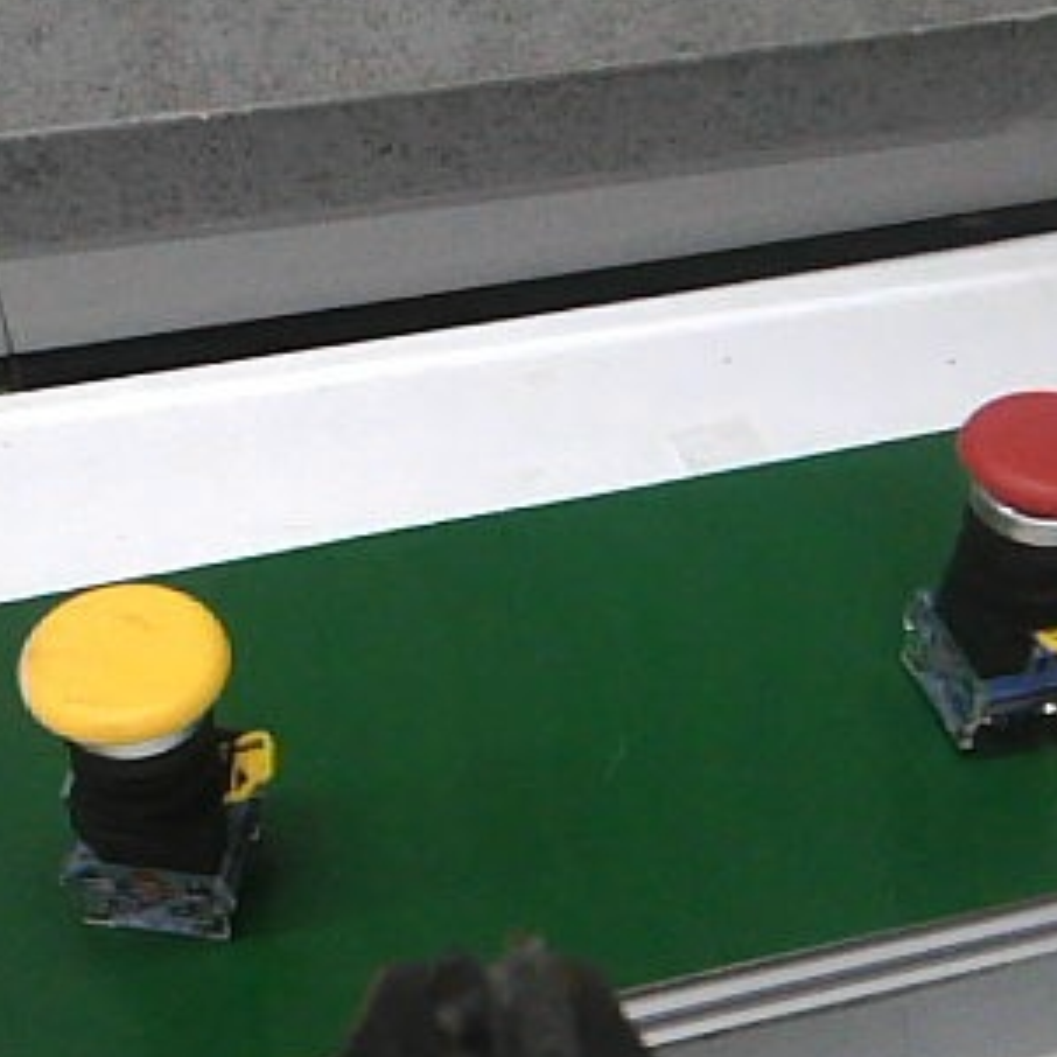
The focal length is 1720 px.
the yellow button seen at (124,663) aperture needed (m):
0.04
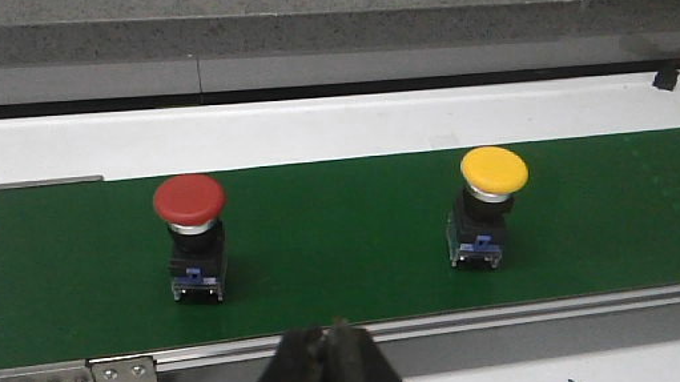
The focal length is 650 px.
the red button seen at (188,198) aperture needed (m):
0.04
